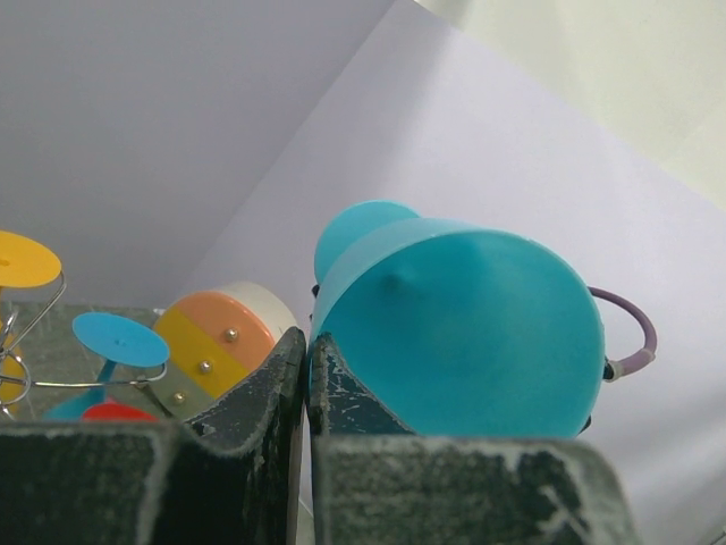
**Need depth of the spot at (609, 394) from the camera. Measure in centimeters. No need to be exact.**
84 centimeters

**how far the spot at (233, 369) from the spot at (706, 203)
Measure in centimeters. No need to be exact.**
83 centimeters

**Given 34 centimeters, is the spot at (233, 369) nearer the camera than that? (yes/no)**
no

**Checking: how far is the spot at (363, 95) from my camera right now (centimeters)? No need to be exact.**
102 centimeters

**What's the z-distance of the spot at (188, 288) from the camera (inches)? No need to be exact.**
45 inches

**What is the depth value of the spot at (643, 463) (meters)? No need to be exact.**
0.82 meters

